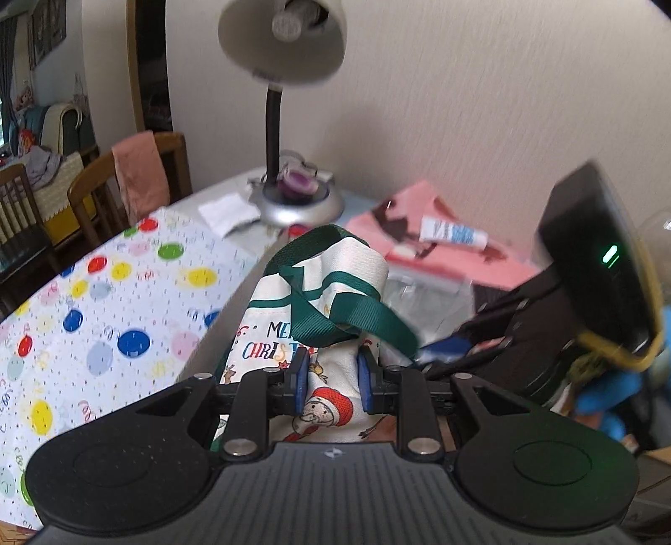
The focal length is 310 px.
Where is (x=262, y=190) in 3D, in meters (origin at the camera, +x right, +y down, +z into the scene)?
(-0.127, -0.157, 0.543)

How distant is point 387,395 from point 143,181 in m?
1.014

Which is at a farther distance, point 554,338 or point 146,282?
point 146,282

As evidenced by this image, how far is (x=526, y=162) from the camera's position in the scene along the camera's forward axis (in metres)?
0.439

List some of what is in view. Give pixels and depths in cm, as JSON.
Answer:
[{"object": "polka-dot tablecloth", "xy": [84, 301], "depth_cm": 36.3}, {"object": "desk lamp", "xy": [285, 37], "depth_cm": 26.5}]

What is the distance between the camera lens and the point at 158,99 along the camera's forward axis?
8.250ft

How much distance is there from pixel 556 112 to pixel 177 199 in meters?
1.125

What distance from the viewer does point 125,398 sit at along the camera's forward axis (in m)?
0.277

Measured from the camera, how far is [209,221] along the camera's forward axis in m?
0.512

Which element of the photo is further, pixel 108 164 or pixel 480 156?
pixel 108 164

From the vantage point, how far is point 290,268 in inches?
5.94

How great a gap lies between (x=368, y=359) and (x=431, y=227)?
446 millimetres

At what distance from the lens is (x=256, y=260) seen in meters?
0.455

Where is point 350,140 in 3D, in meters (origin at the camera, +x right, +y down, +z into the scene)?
(0.036, -0.284, 0.606)

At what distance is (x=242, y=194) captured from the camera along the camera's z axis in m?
0.581

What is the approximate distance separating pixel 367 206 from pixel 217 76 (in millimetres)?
555

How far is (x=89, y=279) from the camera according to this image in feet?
1.294

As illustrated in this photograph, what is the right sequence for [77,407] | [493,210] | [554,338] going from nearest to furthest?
[554,338]
[77,407]
[493,210]
